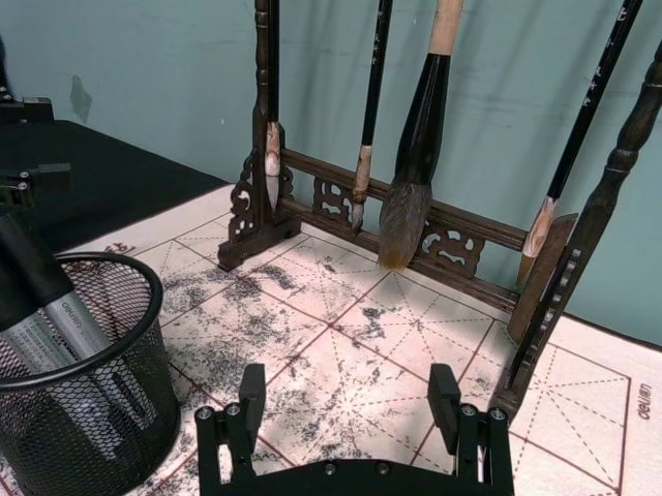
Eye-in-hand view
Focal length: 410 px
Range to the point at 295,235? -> 43.3 cm
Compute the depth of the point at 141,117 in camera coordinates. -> 60.0 cm
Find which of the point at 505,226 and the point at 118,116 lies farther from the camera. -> The point at 118,116
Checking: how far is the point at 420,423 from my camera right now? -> 25.5 cm
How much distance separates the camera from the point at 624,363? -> 31.2 cm
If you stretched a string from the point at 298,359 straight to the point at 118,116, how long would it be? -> 54.0 cm
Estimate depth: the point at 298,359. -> 29.2 cm
